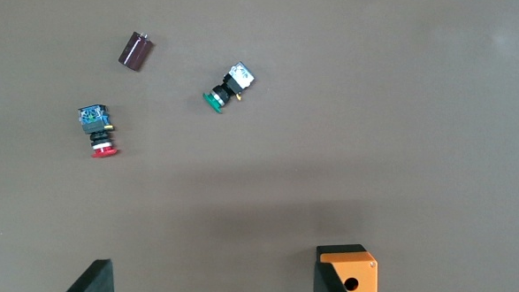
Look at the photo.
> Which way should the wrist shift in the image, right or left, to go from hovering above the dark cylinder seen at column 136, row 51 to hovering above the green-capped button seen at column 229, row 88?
right
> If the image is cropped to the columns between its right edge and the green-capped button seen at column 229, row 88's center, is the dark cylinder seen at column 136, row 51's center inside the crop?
no
